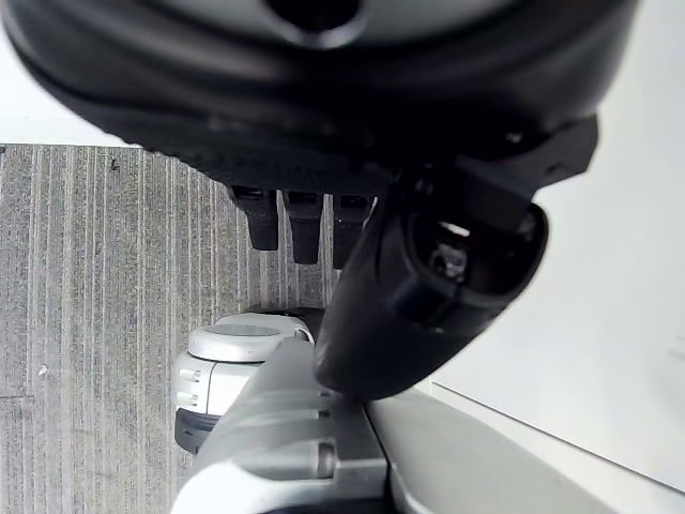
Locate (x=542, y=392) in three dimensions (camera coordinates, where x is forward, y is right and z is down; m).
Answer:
(0.290, 0.165, 0.111)

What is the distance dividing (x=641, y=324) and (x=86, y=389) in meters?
0.749

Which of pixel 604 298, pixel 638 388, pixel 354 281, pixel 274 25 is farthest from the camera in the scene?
pixel 604 298

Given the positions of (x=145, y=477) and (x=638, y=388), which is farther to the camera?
(x=145, y=477)

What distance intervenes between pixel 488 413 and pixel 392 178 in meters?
0.402

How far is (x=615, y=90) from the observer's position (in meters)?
0.207

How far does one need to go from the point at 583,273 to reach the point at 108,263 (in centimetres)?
68.7

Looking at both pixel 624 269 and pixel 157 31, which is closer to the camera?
pixel 157 31

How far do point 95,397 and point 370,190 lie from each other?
70.1 cm

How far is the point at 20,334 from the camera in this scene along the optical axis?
538 mm

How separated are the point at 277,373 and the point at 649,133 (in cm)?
24.1

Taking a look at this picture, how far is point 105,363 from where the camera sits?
0.559 meters

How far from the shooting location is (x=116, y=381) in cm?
56.0

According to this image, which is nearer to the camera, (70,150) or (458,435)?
(458,435)

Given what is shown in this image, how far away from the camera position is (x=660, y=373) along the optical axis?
0.186m

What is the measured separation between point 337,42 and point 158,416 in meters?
0.692

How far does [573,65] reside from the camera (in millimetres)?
44

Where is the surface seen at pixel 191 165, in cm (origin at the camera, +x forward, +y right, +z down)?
(6.7, -3.4, -2.1)

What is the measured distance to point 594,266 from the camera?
9.01 inches

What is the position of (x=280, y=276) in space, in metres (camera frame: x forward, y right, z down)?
(0.608, -0.144, 0.016)

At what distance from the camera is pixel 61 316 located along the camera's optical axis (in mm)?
551

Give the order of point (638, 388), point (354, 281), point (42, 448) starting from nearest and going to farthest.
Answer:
point (354, 281) → point (638, 388) → point (42, 448)

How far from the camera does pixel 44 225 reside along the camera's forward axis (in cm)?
55.6
